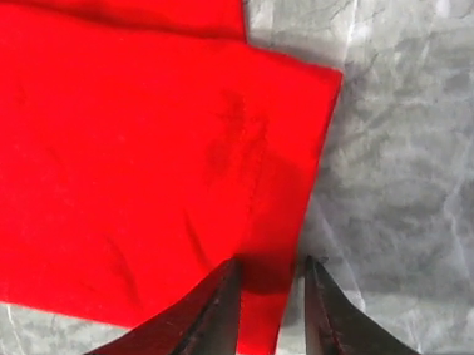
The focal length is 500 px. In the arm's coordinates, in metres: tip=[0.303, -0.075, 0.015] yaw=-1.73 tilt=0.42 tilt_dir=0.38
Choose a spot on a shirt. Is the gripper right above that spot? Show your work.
Shirt: at (65, 137)
Going straight down, the gripper lands at: (270, 272)
Error right in the image ≈ -0.059 m
Error up in the image ≈ 0.039 m
Image right, in the arm's axes = (cos(yaw), sin(yaw)) = (cos(-1.73), sin(-1.73)) = (-0.159, -0.987)
Image up, in the arm's axes = (-sin(yaw), cos(yaw)) = (0.987, -0.159)
Move = error right · image right + error up · image up = -0.059 · (-0.159, -0.987) + 0.039 · (0.987, -0.159) = (0.048, 0.052) m
Goal = tip + move = (0.303, -0.075) + (0.048, 0.052) = (0.351, -0.023) m
Distance to move = √(0.048² + 0.052²) = 0.071 m
Lined up (within 0.02 m)? 0.071 ≥ 0.02, so no
